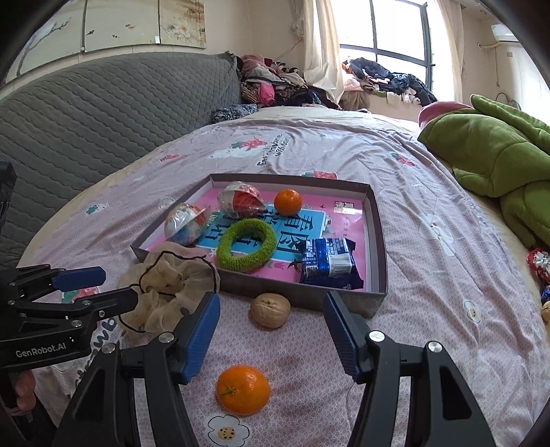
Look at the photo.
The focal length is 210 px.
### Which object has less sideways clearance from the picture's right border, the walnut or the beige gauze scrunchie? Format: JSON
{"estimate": "the walnut"}

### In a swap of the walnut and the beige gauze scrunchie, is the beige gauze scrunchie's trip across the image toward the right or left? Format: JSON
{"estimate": "right"}

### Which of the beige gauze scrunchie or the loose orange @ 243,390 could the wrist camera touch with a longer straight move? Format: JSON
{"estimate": "the beige gauze scrunchie"}

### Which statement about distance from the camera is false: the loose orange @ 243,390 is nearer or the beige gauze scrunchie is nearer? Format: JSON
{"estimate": "the beige gauze scrunchie is nearer"}

